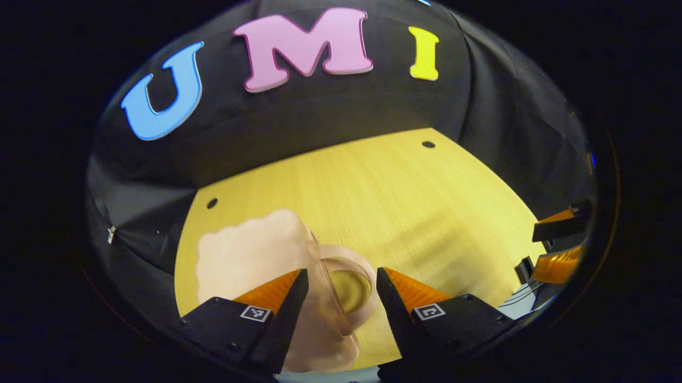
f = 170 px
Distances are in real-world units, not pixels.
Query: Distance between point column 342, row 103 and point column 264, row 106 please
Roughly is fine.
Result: It comes to 0.21 m.
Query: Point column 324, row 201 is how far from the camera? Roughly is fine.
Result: Around 0.41 m.
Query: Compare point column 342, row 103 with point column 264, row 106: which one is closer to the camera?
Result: Point column 264, row 106 is closer.
